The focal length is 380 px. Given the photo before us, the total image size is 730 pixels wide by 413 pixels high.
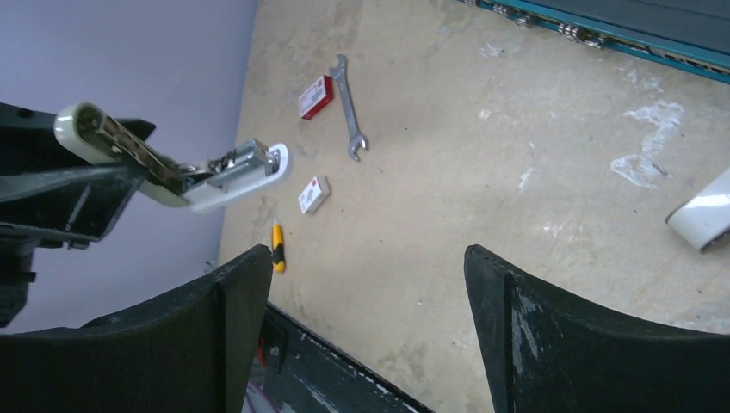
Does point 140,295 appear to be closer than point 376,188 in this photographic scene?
No

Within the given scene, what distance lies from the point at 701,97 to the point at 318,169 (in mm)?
434

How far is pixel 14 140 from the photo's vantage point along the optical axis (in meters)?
0.246

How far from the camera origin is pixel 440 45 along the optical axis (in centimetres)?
40.3

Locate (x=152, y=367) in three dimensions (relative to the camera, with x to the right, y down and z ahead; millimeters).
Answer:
(-41, 29, 68)

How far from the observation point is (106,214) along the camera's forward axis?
263mm

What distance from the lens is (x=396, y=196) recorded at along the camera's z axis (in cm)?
43.0

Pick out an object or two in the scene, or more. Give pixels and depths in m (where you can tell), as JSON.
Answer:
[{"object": "yellow cutter", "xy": [277, 245]}, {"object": "silver wrench", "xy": [349, 107], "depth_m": 0.508}, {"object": "stapler", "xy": [176, 165], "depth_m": 0.270}]

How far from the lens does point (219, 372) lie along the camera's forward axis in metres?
0.098

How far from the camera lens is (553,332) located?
0.078 meters

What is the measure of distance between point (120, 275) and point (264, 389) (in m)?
0.395

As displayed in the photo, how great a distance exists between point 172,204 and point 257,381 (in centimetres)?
44.6

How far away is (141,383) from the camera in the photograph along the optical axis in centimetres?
6.6

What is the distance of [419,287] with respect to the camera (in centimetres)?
39.2

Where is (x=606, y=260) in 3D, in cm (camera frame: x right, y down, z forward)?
(16.8, 3.4, 26.6)

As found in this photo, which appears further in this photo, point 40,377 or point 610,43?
point 610,43

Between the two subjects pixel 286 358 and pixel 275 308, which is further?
pixel 275 308

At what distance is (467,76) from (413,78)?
76 mm
